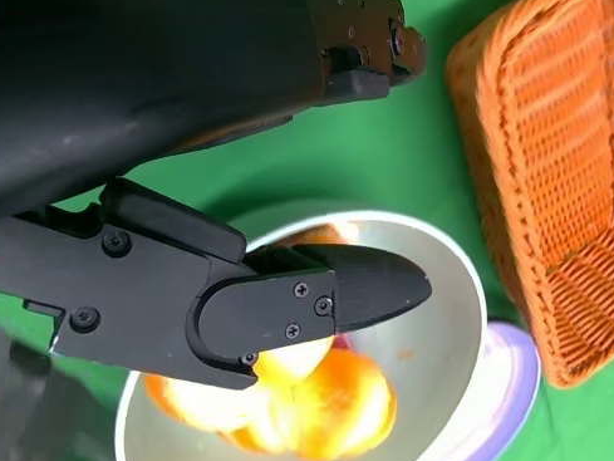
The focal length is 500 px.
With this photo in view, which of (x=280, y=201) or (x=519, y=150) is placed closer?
(x=519, y=150)

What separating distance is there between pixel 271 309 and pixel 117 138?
0.234 ft

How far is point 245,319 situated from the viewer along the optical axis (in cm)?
12.8

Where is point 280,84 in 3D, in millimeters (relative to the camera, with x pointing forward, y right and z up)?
(94, -5, 28)

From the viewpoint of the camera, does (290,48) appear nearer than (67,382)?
Yes

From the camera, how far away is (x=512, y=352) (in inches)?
16.99

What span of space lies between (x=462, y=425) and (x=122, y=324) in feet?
1.404

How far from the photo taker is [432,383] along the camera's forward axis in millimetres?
300

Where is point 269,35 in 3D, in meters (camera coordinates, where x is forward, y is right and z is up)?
(0.093, -0.007, 0.036)

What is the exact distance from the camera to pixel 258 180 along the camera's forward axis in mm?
284

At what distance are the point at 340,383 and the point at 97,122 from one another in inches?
8.48

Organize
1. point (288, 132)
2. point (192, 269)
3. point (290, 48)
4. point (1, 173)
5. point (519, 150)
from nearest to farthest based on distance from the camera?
point (1, 173) < point (290, 48) < point (192, 269) < point (519, 150) < point (288, 132)

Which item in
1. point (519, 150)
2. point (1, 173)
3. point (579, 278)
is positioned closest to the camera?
point (1, 173)

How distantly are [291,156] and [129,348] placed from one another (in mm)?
190

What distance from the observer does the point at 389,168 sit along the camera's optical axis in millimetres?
314

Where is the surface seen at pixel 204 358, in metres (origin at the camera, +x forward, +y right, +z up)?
(0.125, -0.026, -0.032)

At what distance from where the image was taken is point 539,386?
0.481m

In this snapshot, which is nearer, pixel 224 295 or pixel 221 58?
pixel 221 58

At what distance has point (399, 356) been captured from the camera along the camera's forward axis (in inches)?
12.53

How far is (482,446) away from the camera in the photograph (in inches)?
18.62

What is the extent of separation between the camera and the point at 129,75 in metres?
0.072

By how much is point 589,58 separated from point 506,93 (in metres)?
0.159

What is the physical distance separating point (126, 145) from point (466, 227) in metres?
0.321
